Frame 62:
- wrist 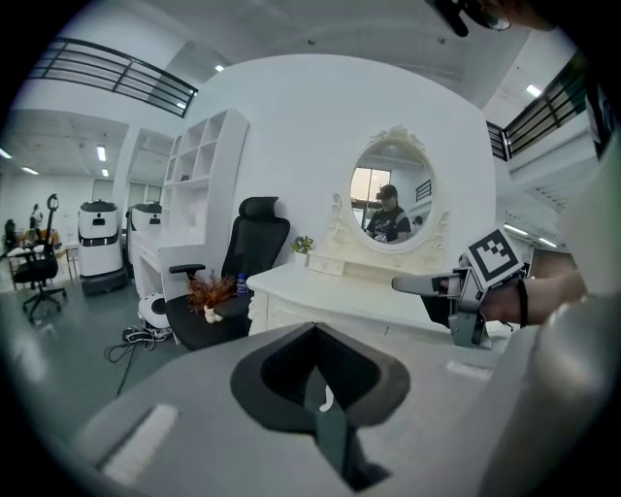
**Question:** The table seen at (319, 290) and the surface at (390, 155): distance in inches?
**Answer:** 31.0

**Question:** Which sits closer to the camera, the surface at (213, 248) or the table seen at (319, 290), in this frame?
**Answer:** table seen at (319, 290)

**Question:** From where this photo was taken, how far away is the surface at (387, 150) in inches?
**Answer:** 25.9

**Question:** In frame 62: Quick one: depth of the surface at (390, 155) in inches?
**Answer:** 25.9

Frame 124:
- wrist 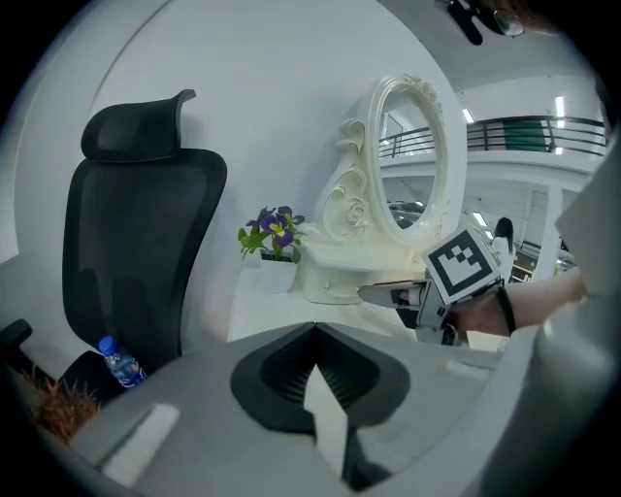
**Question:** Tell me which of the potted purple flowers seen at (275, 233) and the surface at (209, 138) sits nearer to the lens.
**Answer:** potted purple flowers seen at (275, 233)

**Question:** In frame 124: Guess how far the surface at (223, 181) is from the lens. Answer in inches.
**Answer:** 8.7

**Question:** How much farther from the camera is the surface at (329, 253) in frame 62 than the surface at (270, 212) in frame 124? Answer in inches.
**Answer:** 22.4

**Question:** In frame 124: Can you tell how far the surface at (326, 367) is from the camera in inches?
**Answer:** 3.4

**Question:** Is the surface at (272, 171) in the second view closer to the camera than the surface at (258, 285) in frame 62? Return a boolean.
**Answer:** true

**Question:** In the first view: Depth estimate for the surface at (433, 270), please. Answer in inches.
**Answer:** 24.0

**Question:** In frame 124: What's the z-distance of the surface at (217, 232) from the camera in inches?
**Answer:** 12.9

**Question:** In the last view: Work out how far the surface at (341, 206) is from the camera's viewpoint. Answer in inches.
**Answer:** 13.3

